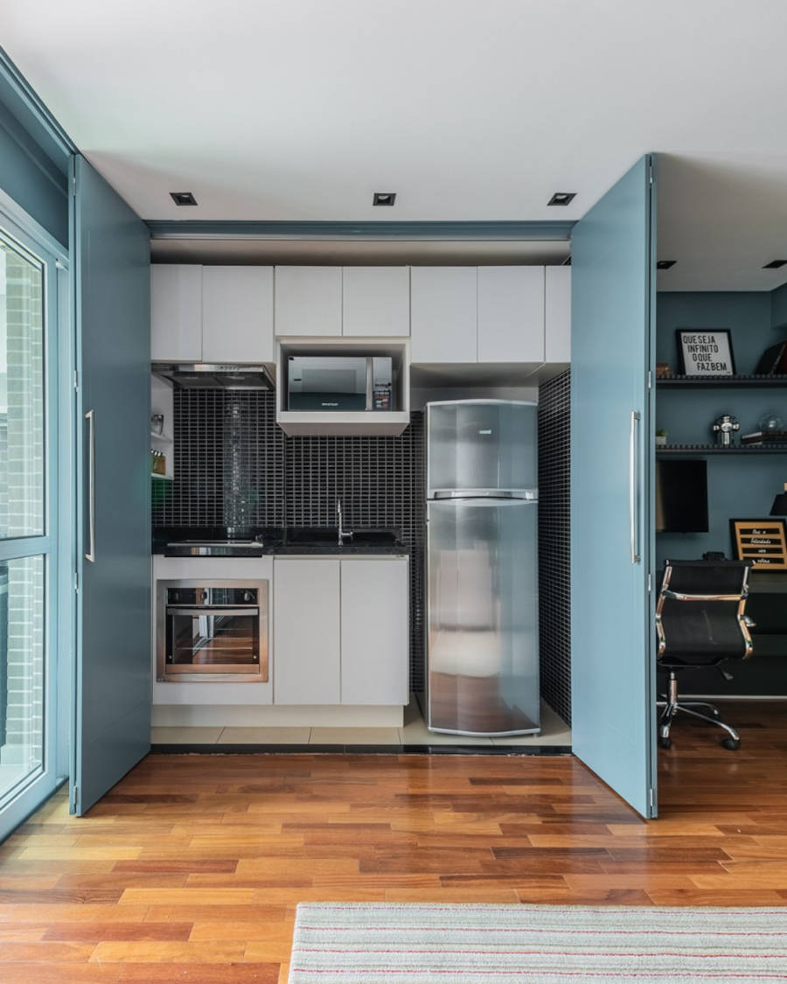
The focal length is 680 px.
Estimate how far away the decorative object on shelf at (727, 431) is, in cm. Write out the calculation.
Edges: (725, 414), (725, 447)
True size ≈ 21.7 cm
Size in pixels = 447 − 414 = 33 px
Distance = focal length × true size ÷ size in pixels = 680 × 21.7 ÷ 33 = 447.2 cm
